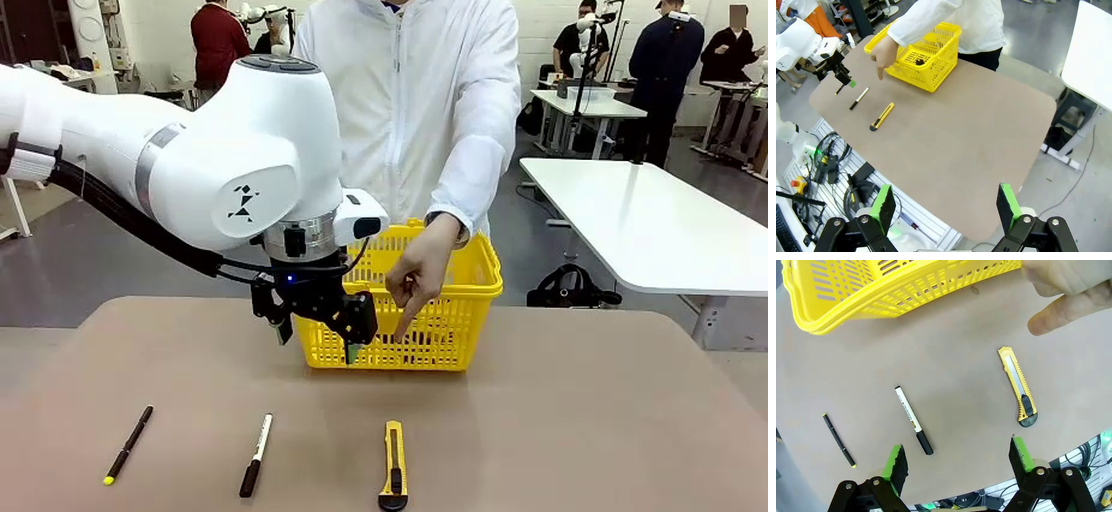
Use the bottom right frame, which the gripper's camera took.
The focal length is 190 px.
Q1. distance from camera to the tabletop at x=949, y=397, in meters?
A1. Roughly 0.321 m.

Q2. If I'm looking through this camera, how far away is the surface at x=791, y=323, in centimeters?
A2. Roughly 32.1 cm.

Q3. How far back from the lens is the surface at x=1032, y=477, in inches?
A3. Roughly 3.3 in.

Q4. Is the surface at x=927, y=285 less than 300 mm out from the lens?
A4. Yes.

